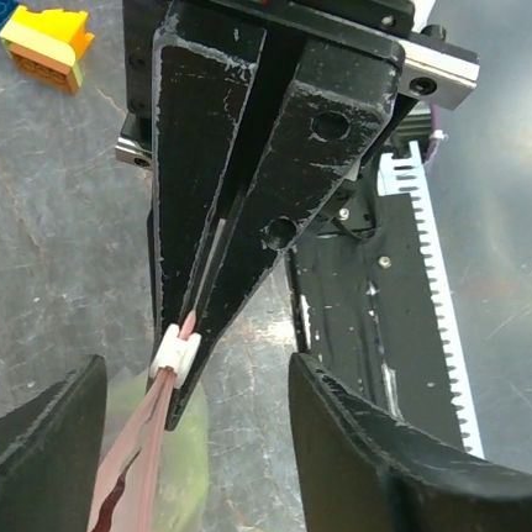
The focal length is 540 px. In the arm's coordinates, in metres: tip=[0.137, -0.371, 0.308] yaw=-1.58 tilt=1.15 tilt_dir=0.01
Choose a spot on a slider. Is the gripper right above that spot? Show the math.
Slider: pixel (178, 353)
Going straight down, the gripper lands at: (195, 365)
Offset right in the picture ≈ -0.005 m
Offset up in the picture ≈ 0.003 m
Picture right, in the arm's axes = (cos(yaw), sin(yaw)) = (cos(-1.58), sin(-1.58)) = (-0.009, -1.000)
Picture up, in the arm's axes = (-sin(yaw), cos(yaw)) = (1.000, -0.009)
Move = offset right × picture right + offset up × picture up = -0.005 × (-0.009, -1.000) + 0.003 × (1.000, -0.009) = (0.003, 0.005) m
New position = tip + move = (0.137, -0.371) + (0.003, 0.005) = (0.140, -0.366) m
Distance to move = √(0.003² + 0.005²) = 0.006 m
Lined up (within 0.02 m)? 0.006 < 0.02, so yes
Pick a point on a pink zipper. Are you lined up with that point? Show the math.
Pink zipper: pixel (137, 468)
Going straight down, the gripper lands at: (195, 365)
Offset right in the picture ≈ -0.017 m
Offset up in the picture ≈ -0.028 m
Picture right, in the arm's axes = (cos(yaw), sin(yaw)) = (cos(-1.58), sin(-1.58)) = (-0.009, -1.000)
Picture up, in the arm's axes = (-sin(yaw), cos(yaw)) = (1.000, -0.009)
Move = offset right × picture right + offset up × picture up = -0.017 × (-0.009, -1.000) + (-0.028) × (1.000, -0.009) = (-0.028, 0.017) m
New position = tip + move = (0.137, -0.371) + (-0.028, 0.017) = (0.109, -0.354) m
Distance to move = √((-0.028)² + 0.017²) = 0.033 m
Lined up (within 0.02 m)? 0.033 ≥ 0.02, so no
